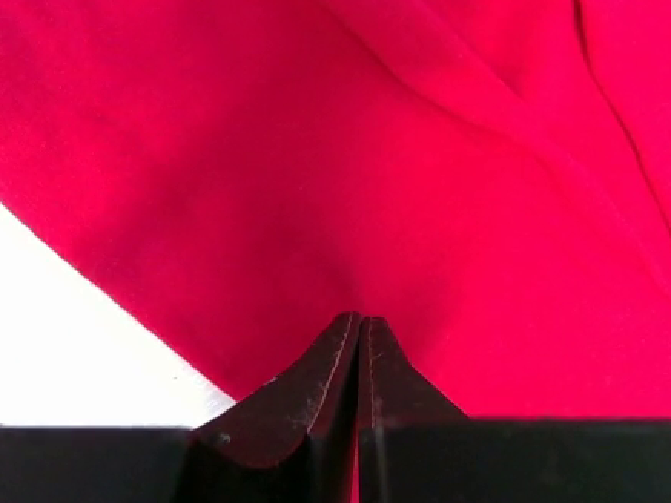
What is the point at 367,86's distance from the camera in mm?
151

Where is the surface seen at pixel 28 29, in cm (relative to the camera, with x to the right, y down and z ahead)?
(-6.6, -4.8, 13.4)

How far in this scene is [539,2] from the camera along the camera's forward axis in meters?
0.152

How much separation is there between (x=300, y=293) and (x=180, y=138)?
0.048 m

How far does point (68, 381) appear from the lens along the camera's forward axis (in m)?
0.154

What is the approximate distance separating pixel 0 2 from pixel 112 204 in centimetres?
4.7

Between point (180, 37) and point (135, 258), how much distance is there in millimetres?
53

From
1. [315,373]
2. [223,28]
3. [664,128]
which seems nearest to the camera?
[315,373]

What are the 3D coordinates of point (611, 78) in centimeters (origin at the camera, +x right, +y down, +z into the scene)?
(7.6, -4.8, 16.0)

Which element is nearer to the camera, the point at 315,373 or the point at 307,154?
the point at 315,373

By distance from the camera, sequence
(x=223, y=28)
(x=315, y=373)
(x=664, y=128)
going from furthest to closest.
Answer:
1. (x=664, y=128)
2. (x=223, y=28)
3. (x=315, y=373)

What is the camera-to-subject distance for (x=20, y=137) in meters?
0.137

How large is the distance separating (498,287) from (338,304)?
4.6cm

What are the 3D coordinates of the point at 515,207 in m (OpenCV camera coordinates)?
(0.050, -0.012, 0.162)

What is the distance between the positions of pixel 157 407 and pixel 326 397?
84 millimetres

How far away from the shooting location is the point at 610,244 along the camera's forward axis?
6.63 inches

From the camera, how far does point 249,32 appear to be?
5.63 inches

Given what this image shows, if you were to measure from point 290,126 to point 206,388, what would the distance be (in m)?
0.072

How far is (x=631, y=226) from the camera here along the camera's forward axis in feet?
0.549

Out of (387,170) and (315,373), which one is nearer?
(315,373)

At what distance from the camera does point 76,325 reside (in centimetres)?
15.1

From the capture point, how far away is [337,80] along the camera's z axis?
149 millimetres
